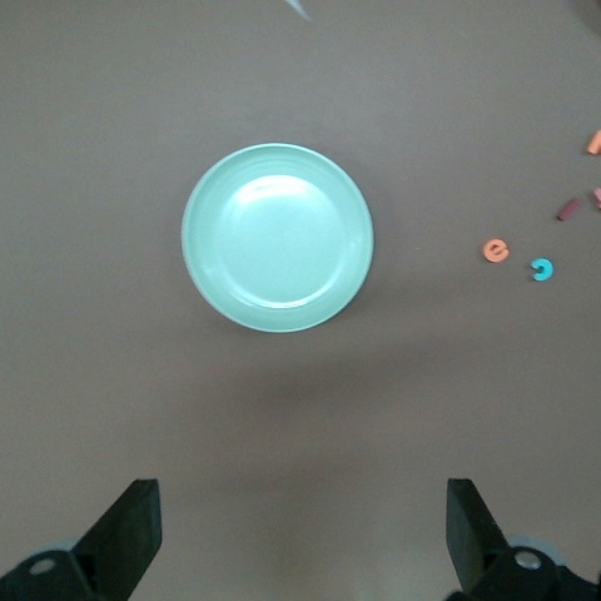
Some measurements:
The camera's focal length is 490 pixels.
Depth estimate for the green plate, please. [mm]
The depth is 527 millimetres.
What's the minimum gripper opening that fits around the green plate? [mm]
Something like 200 millimetres.
